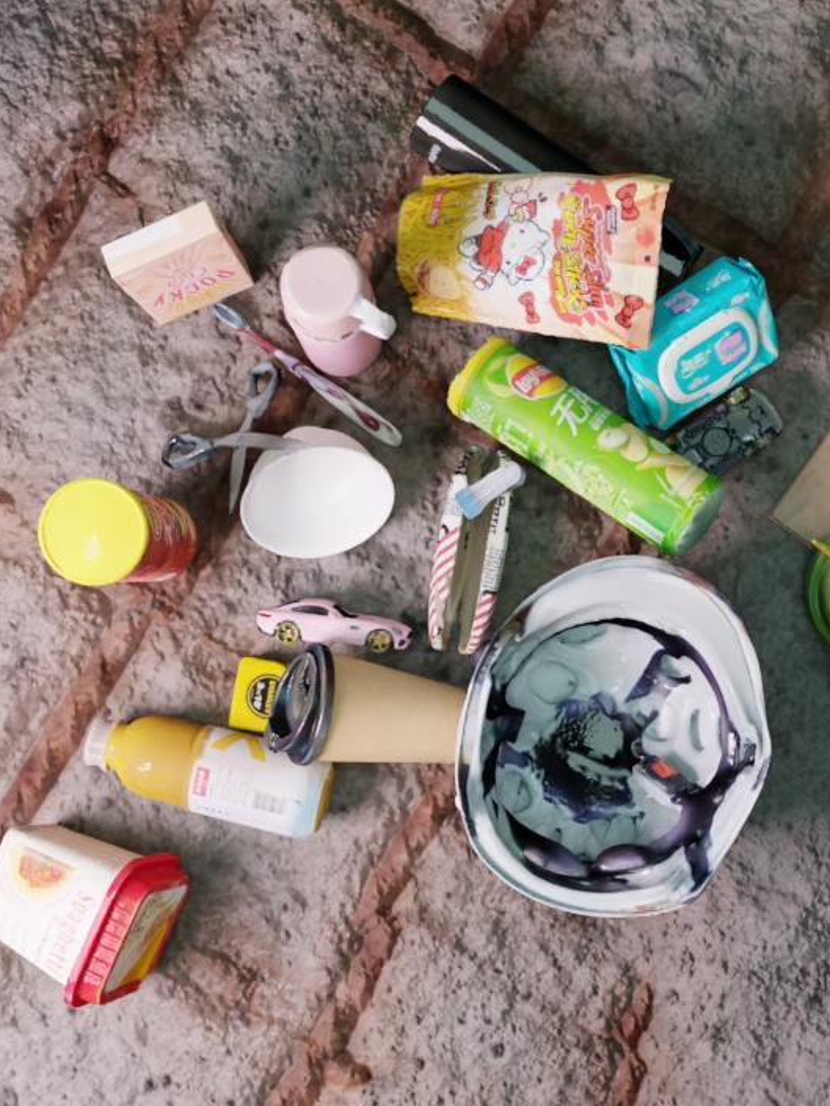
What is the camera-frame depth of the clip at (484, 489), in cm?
109.2
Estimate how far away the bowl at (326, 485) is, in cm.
112.2
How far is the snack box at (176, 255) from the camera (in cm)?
108.9
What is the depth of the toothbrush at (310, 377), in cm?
115.6
